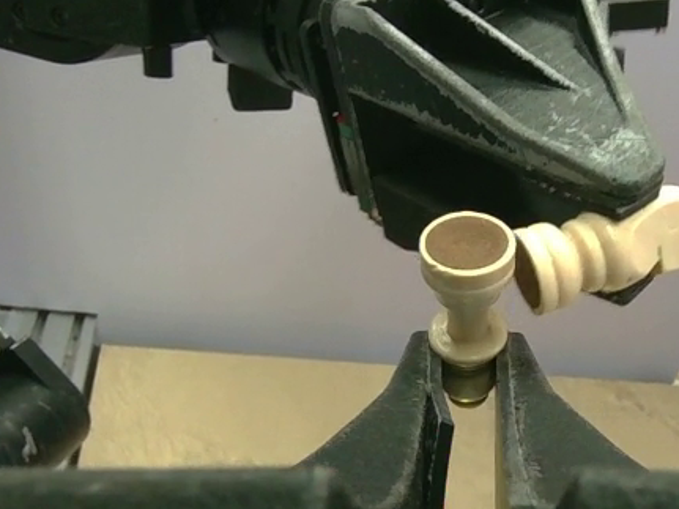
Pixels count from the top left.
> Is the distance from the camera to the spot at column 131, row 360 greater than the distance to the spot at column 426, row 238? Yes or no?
yes
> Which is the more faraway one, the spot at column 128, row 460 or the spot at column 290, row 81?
the spot at column 128, row 460
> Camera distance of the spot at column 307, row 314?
73.4 centimeters
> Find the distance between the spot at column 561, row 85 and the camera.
13.9 centimeters
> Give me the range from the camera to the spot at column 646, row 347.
85.0 centimeters
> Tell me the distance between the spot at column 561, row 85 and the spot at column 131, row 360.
59.1 centimeters
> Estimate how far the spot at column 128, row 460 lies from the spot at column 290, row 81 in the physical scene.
40.5 centimeters
